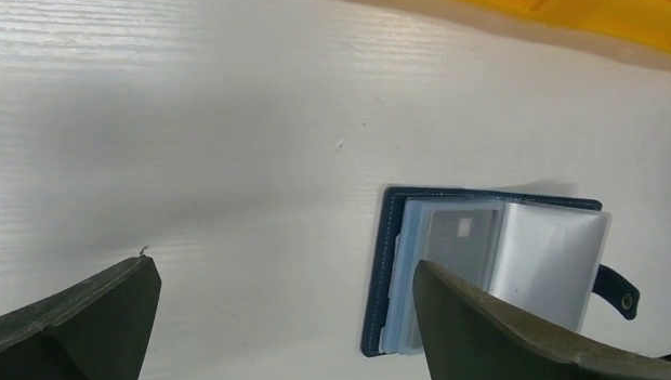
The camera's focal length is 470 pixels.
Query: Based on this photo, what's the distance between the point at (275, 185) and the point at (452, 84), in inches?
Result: They're about 4.6 in apart.
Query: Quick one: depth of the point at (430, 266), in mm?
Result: 134 mm from the camera.
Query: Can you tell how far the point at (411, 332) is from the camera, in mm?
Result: Approximately 280 mm.
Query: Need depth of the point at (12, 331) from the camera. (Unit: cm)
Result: It's roughly 8.0 cm from the lens.
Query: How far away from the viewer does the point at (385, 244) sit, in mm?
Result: The point at (385, 244) sits about 267 mm away.
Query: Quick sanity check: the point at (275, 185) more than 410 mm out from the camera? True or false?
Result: False.
